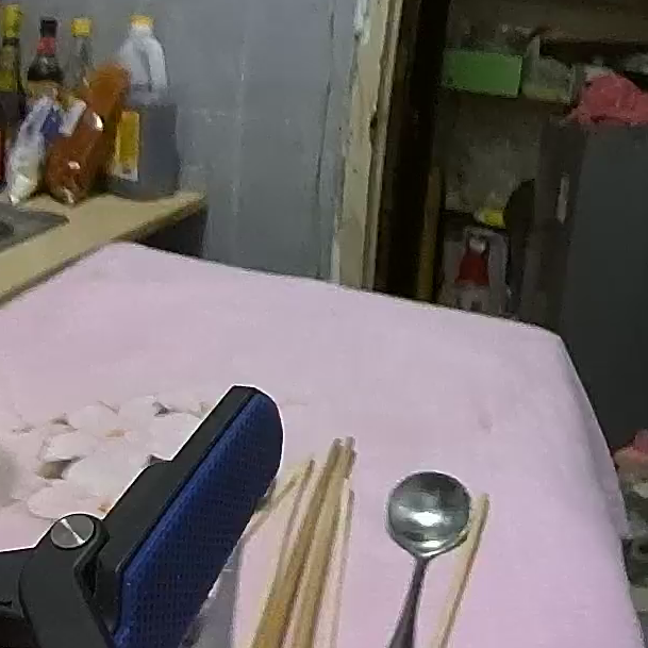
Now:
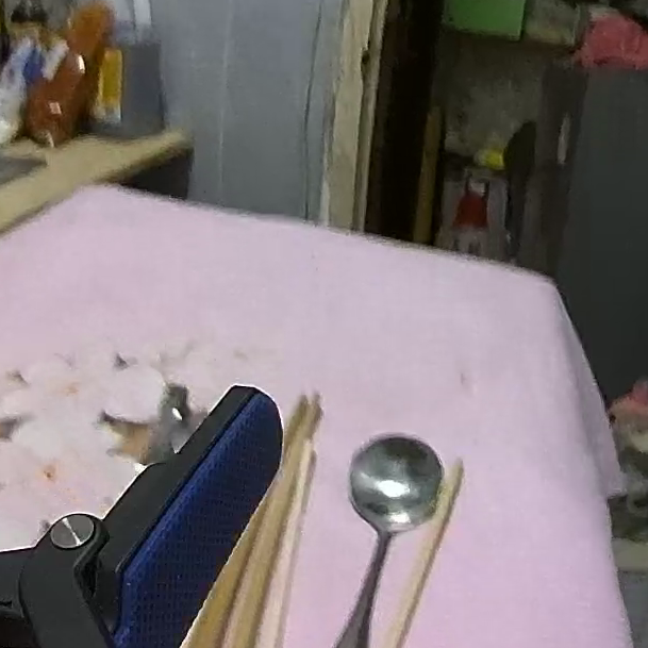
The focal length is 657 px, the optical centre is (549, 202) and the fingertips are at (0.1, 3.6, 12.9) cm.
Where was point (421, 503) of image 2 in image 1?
[453, 531]
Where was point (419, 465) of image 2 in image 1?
[450, 497]
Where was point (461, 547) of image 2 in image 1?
[489, 567]
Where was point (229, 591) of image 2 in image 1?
[283, 610]
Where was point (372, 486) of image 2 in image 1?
[409, 517]
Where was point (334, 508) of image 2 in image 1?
[375, 537]
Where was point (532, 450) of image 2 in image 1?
[548, 480]
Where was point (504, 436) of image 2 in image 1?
[522, 468]
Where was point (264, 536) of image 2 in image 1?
[312, 563]
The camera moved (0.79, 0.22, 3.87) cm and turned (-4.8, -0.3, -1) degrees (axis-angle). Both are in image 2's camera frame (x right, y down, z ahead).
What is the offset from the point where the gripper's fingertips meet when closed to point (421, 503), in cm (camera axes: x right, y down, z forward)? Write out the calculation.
Match in image 1: (453, 531)
Lens distortion: too large to triangulate
Estimated depth ≈ 25.3 cm
Right of the camera ≈ -5.4 cm
Down from the camera ≈ 12.7 cm
Offset = (right, down, depth) − fingertips = (-5.4, 12.7, 25.3) − (0.1, 3.6, 12.9) = (-5.5, 9.1, 12.4) cm
If I closed now, would that point be between the fingertips? no
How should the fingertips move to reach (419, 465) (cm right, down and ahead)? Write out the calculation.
Match in image 1: (450, 497)
Lens distortion: too large to triangulate
Estimated depth ≈ 26.5 cm
Right of the camera ≈ -5.7 cm
Down from the camera ≈ 11.4 cm
Offset = (right, down, depth) − fingertips = (-5.7, 11.4, 26.5) − (0.1, 3.6, 12.9) = (-5.8, 7.8, 13.6) cm
If I closed now, would that point be between the fingertips? no
